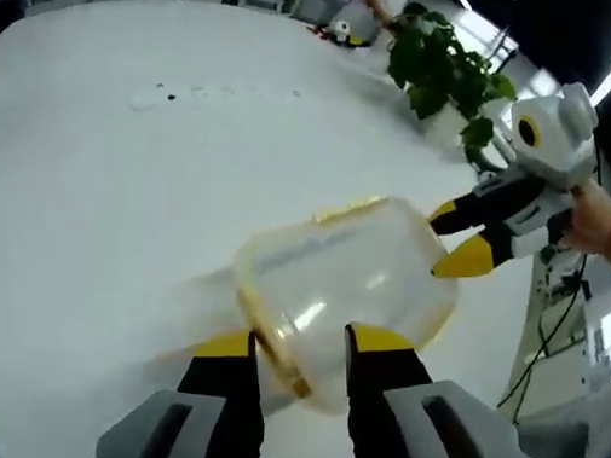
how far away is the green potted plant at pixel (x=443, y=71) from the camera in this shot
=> Somewhere near 16.4 inches.
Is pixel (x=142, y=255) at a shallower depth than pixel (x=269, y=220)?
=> yes
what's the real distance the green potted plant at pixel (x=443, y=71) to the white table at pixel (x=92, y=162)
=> Somewhere around 24.3 inches.
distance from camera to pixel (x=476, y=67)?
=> The depth is 15.9 inches.
